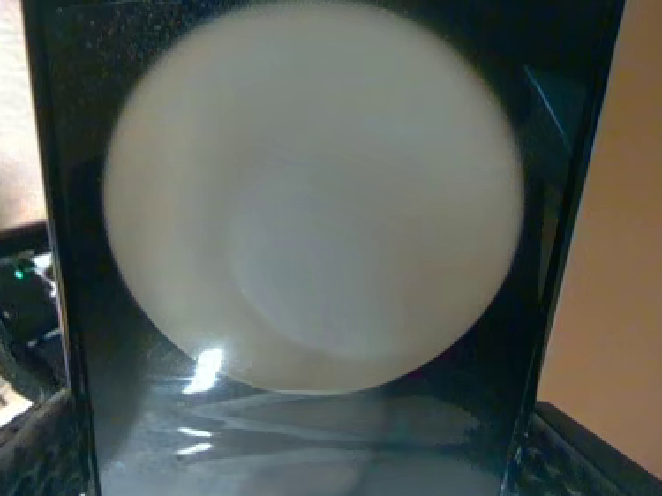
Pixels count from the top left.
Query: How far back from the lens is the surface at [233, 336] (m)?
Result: Roughly 0.086 meters.
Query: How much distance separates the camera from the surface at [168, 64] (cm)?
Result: About 7.2 centimeters from the camera.
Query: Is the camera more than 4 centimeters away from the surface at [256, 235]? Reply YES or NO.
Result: YES
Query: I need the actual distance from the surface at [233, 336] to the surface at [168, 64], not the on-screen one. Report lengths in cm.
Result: Just about 4.0 centimeters.
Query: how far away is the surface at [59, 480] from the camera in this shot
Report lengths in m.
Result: It's 0.083 meters away.
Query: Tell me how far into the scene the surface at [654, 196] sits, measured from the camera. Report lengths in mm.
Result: The camera is 785 millimeters from the surface at [654, 196].
